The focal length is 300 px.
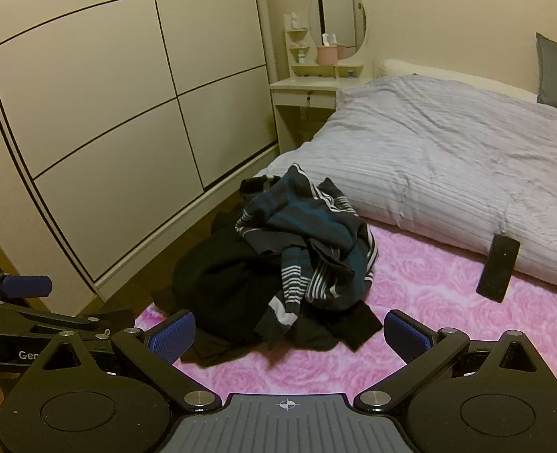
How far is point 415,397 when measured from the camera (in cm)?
5.2

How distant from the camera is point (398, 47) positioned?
138.3cm

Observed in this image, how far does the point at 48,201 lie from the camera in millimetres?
1001

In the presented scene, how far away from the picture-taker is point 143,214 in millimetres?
1461

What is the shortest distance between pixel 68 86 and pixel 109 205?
608 mm

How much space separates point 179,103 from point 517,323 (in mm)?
1645

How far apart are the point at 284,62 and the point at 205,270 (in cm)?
169.8

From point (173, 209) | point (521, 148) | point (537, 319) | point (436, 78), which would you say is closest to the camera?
point (537, 319)

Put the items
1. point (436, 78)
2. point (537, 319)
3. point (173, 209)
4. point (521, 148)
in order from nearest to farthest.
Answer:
point (537, 319) → point (521, 148) → point (436, 78) → point (173, 209)

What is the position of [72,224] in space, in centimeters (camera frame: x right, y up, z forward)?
(-95.2, 1.9, 113.0)

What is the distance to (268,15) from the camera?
1566mm

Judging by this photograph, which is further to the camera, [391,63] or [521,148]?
[391,63]

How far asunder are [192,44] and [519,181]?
158.3 centimetres

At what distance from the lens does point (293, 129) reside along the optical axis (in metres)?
1.936

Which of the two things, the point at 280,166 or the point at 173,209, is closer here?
the point at 280,166

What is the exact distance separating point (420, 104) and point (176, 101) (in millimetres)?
1169

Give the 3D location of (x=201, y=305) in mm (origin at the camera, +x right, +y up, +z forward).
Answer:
(-149, -150, 541)

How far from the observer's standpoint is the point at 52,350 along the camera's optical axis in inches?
2.46

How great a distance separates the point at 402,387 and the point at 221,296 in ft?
1.642

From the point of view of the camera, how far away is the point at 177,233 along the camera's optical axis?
169.2cm

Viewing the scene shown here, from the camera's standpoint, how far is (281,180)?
59.2 centimetres

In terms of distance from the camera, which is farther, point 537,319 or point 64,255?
point 64,255

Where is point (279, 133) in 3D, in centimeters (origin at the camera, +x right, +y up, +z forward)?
(0.6, 62.5, 192.4)
